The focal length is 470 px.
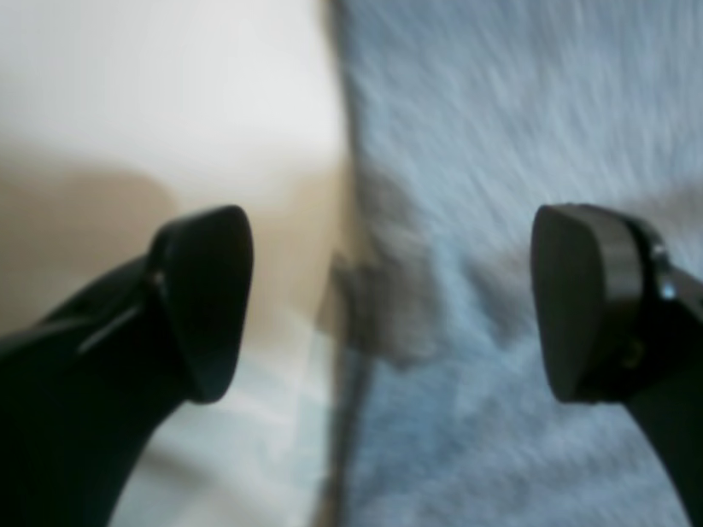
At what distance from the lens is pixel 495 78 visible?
0.501 ft

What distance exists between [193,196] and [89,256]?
4.6cm

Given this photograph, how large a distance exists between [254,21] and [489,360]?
0.474 feet

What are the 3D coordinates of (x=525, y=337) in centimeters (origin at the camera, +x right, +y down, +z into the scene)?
(6.4, 2.7, 16.4)

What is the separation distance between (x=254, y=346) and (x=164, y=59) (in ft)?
0.34

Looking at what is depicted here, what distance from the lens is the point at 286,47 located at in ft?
0.53

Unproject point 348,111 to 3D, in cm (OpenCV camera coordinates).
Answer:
(-0.1, -5.2, 16.0)

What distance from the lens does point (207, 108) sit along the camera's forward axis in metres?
0.17

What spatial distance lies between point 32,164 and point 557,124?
0.19m

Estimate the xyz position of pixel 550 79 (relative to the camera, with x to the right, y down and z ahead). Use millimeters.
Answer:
(68, -63, 151)

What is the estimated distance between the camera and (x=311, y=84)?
0.16 meters

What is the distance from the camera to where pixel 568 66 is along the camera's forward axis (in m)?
0.15

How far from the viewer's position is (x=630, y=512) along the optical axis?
167 millimetres

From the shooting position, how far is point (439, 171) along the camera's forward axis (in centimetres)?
15.9

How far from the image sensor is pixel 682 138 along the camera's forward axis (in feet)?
0.48

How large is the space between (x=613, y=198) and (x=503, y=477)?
0.11m

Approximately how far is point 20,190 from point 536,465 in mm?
215

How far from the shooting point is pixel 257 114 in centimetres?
16.5
